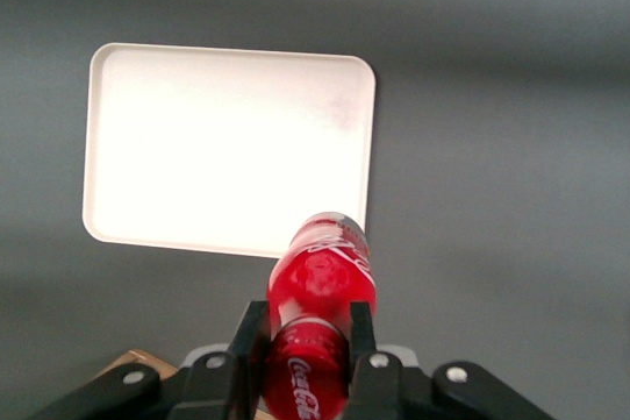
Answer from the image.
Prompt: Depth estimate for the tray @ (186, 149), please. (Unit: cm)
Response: 59.6

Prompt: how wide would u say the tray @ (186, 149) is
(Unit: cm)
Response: 26.7

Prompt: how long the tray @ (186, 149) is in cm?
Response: 38.1

